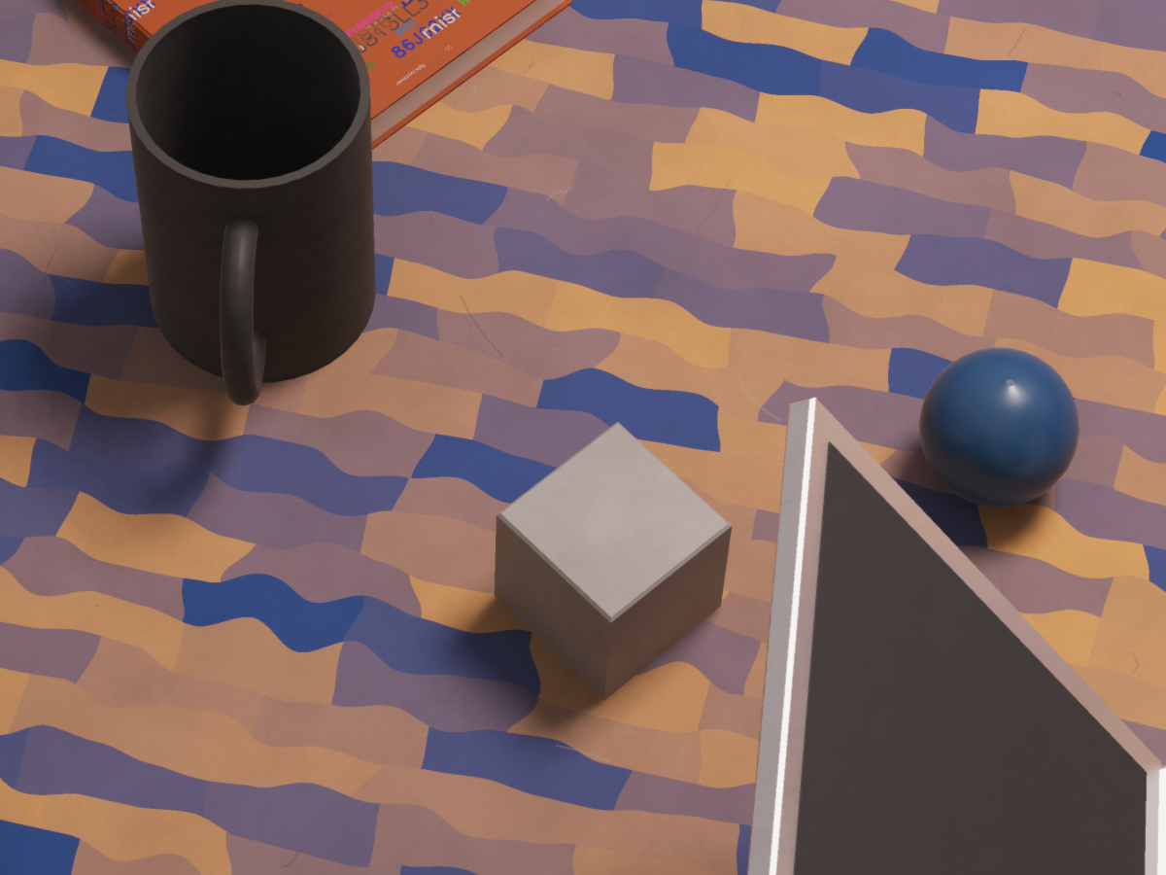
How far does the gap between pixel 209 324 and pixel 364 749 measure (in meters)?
0.148

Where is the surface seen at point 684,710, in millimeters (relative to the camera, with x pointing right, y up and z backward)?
(31, -84, -1053)

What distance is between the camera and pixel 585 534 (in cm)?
102.7

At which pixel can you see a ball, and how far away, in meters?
(999, 427), 1.058 meters

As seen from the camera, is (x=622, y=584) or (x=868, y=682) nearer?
(x=868, y=682)

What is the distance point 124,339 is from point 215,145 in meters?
0.070

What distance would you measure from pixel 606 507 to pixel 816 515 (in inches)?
6.44

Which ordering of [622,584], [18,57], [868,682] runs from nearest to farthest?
[868,682] → [622,584] → [18,57]

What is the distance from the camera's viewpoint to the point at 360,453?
1.099 m

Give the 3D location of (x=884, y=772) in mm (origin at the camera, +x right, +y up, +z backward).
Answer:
(77, -86, -877)

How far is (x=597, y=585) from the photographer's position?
1.017 meters

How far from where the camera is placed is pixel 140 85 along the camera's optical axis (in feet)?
3.447

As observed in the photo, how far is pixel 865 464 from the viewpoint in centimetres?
90.8

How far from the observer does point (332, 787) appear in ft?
3.392

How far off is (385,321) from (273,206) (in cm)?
10.2

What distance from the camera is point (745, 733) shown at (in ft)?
3.441

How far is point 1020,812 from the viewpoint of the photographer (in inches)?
37.06

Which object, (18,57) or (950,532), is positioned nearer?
(950,532)
